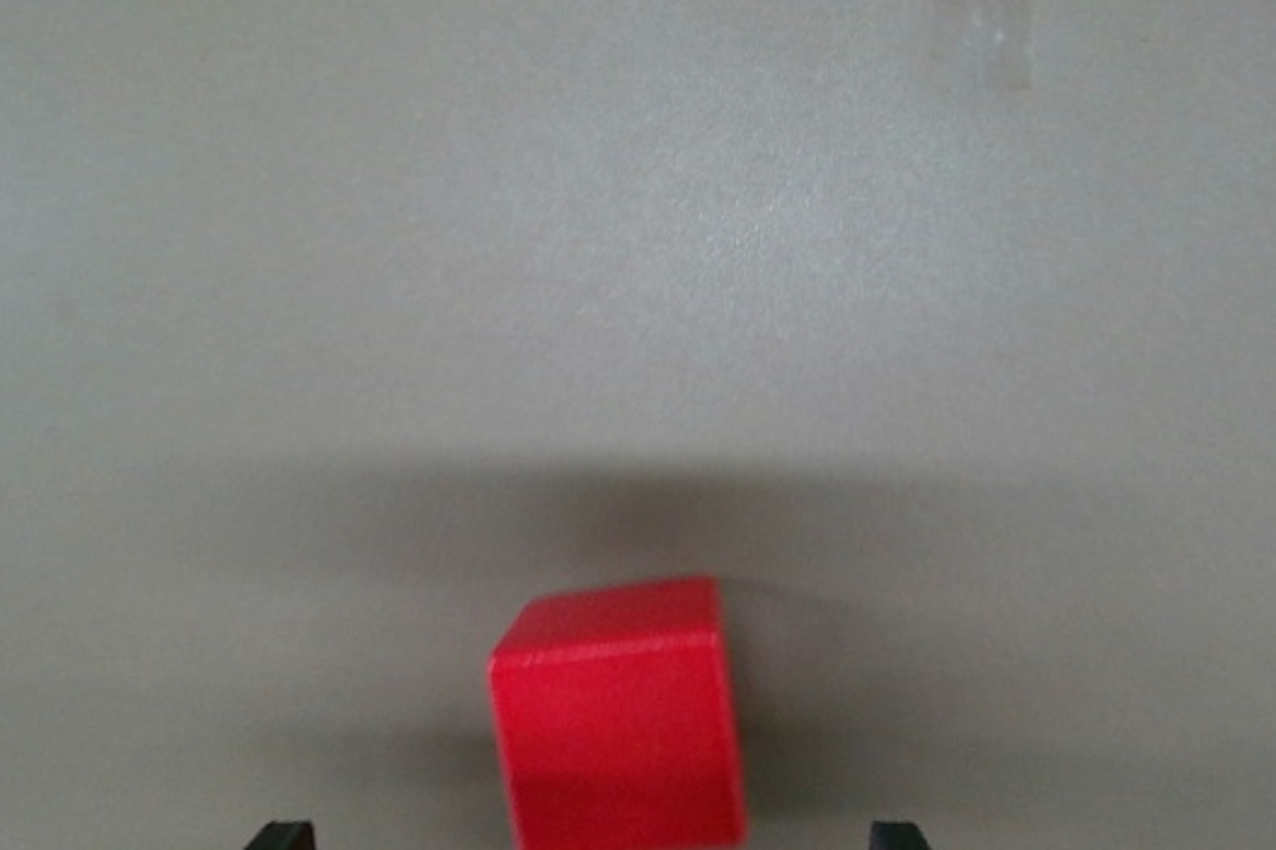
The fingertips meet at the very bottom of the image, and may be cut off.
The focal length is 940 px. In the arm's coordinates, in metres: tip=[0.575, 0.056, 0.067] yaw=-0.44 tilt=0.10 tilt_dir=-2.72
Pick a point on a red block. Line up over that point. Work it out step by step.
Red block: at (618, 722)
Going straight down, the gripper lands at: (611, 778)
Error right in the image ≈ 0.002 m
Error up in the image ≈ 0.012 m
Image right, in the arm's axes = (cos(yaw), sin(yaw)) = (cos(-0.44), sin(-0.44)) = (0.905, -0.426)
Image up, in the arm's axes = (-sin(yaw), cos(yaw)) = (0.426, 0.905)
Move = error right × image right + error up × image up = 0.002 × (0.905, -0.426) + 0.012 × (0.426, 0.905) = (0.007, 0.010) m
New position = tip + move = (0.575, 0.056) + (0.007, 0.010) = (0.582, 0.066) m
Length of the move = √(0.007² + 0.010²) = 0.012 m
Already lined up (within 0.02 m)? 0.012 < 0.02, so yes
